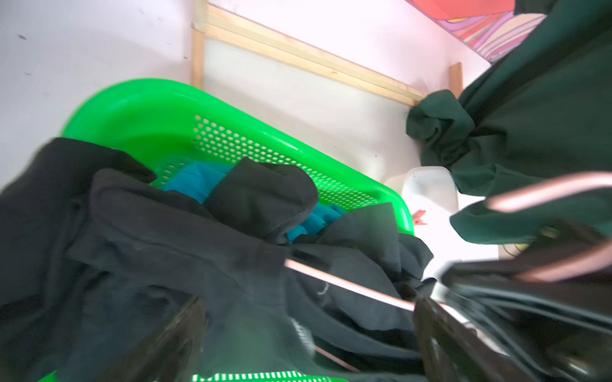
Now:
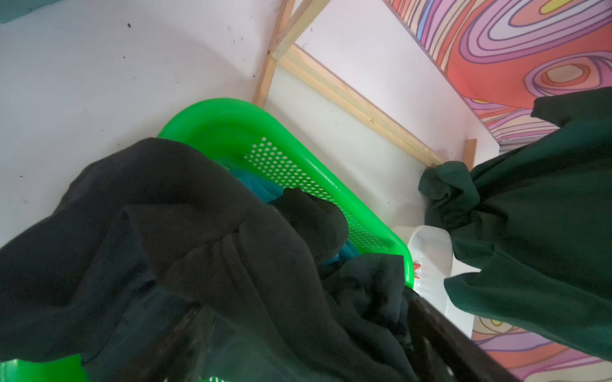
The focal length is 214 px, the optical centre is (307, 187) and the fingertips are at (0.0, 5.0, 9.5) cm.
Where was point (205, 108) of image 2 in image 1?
[109, 97]
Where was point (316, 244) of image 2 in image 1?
[280, 213]
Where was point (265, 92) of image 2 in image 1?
[199, 70]
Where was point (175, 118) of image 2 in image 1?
[75, 116]
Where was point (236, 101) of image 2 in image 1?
[146, 81]
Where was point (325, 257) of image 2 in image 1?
[293, 223]
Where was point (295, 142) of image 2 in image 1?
[234, 111]
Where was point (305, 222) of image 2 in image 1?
[264, 192]
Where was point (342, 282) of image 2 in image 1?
[331, 247]
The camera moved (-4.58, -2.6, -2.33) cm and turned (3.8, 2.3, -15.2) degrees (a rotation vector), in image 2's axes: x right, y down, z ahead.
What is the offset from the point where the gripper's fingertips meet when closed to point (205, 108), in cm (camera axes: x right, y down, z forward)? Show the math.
Match in image 1: (109, 97)
Lens distortion: small
With the camera's turn undone = (109, 97) rotated by (-3.8, -2.3, 15.2) degrees = (129, 61)
Shift in x = 129 − 205 = -76 px
Pixels from centre = 129 − 307 = -178 px
Depth = (focal length × move right − pixels from centre × move ahead) ÷ shift = (214 × (-4.58) − (-178) × (-2.33)) ÷ (-76) = (-980.12 − 414.74) ÷ (-76) = -1394.86 ÷ (-76) = 18.4 cm
Right of the camera ≈ -8.7 cm
Down from the camera ≈ -6.4 cm
From the fingertips = (right, down, depth) − fingertips = (-8.7, -6.4, 18.4) − (0.0, 5.0, 9.5) = (-8.7, -11.4, 8.9) cm
Between the fingers? no
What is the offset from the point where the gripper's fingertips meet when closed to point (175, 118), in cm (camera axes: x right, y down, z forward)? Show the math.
Match in image 1: (75, 116)
Lens distortion: small
With the camera's turn undone = (75, 116) rotated by (-3.8, -2.3, 15.2) degrees = (89, 69)
Shift in x = 89 − 175 = -86 px
Pixels from centre = 89 − 307 = -218 px
Depth = (focal length × move right − pixels from centre × move ahead) ÷ shift = (214 × (-4.58) − (-218) × (-2.33)) ÷ (-86) = (-980.12 − 507.94) ÷ (-86) = -1488.06 ÷ (-86) = 17.3 cm
Right of the camera ≈ -10.6 cm
Down from the camera ≈ -5.3 cm
From the fingertips = (right, down, depth) − fingertips = (-10.6, -5.3, 17.3) − (0.0, 5.0, 9.5) = (-10.6, -10.3, 7.8) cm
Between the fingers? no
